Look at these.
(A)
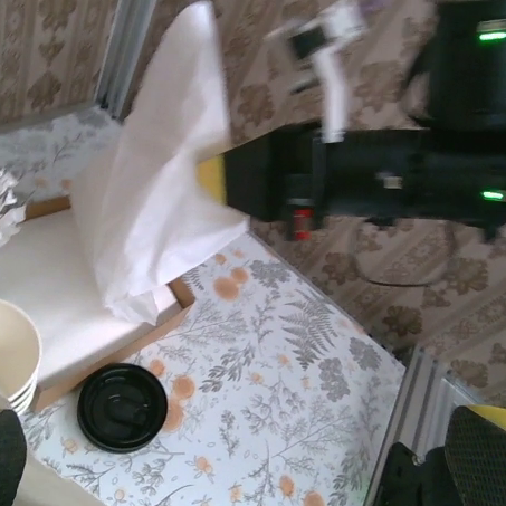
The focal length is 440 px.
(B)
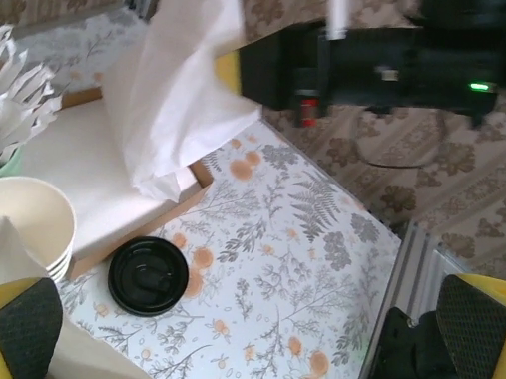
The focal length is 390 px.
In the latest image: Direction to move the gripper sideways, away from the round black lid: right.
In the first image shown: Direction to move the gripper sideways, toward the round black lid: left.
